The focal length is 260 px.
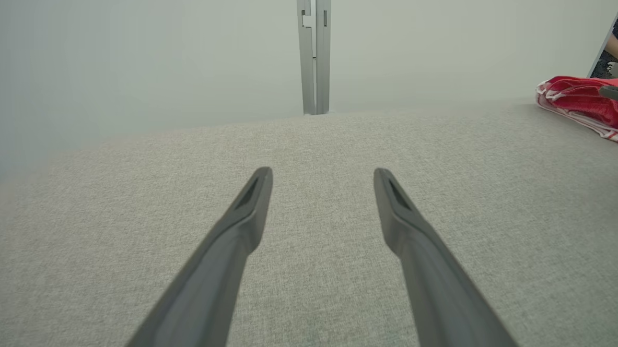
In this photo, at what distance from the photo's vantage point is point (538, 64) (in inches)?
30.02

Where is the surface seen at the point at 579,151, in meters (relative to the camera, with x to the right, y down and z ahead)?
(0.340, -0.027, 0.297)

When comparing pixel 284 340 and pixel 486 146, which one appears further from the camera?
pixel 486 146

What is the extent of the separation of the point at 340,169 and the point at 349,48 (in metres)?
0.496

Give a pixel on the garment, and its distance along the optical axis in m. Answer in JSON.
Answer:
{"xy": [587, 100], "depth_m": 0.348}

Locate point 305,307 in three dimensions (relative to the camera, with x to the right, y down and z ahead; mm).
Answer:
(-2, 88, 169)

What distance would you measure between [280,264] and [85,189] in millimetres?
247

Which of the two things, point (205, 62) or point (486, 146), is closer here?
point (486, 146)

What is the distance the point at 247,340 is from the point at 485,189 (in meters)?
0.245

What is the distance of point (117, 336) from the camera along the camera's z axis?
6.31 inches

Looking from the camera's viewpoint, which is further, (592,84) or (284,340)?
(592,84)

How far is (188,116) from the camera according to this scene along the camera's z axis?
2.240 ft

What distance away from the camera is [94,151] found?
1.164ft

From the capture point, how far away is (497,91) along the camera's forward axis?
31.33 inches

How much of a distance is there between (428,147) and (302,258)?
211 millimetres

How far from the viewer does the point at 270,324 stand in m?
0.163

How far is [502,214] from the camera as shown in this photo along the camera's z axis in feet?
0.720

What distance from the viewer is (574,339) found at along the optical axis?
0.148m
